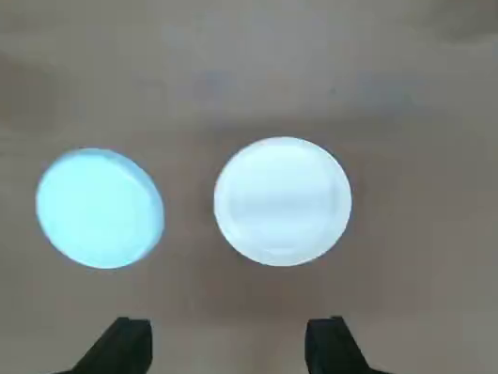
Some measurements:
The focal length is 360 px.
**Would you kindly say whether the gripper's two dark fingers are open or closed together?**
The two fingers are open, with a gap between them.

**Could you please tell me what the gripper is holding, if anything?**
Nothing.

**I'd like to know the width of the pale blue plate seen at (101,208).**
7.0 inches

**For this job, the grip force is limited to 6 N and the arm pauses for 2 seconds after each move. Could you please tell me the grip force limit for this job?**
6 N

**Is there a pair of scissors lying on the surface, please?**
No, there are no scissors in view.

